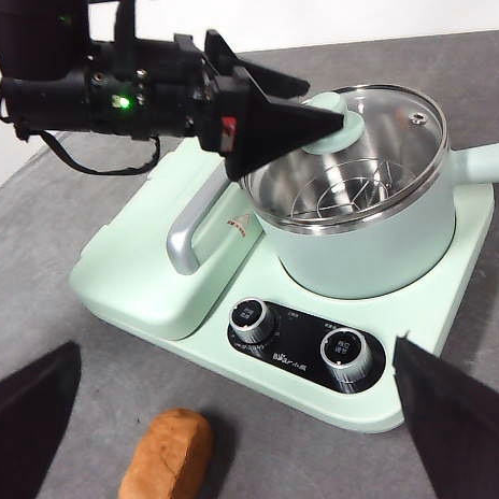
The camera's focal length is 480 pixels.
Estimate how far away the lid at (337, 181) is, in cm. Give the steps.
True span ≈ 14.9 cm
Opposite edges: (286, 229), (427, 98)
Apparent span = √((427 - 286)² + (229 - 98)²) = 192 px
Distance = focal length · true span / apparent span = 480 · 14.9 / 192 = 37.2 cm
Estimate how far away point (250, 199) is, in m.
0.38
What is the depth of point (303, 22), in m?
0.80
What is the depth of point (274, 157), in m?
0.34
